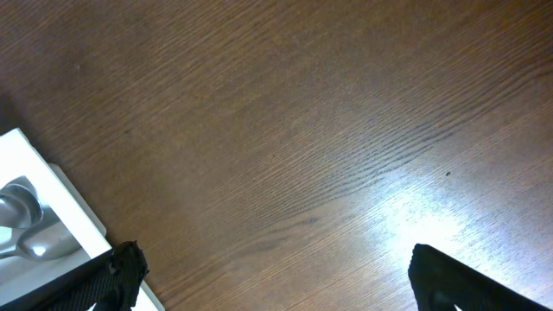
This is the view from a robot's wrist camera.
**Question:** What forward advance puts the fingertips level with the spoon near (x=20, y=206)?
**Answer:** About 12.5 cm

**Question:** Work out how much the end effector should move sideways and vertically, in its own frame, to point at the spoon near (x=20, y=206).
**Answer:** Left by 21.8 cm / down by 6.8 cm

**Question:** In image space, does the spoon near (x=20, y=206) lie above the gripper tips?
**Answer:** Yes

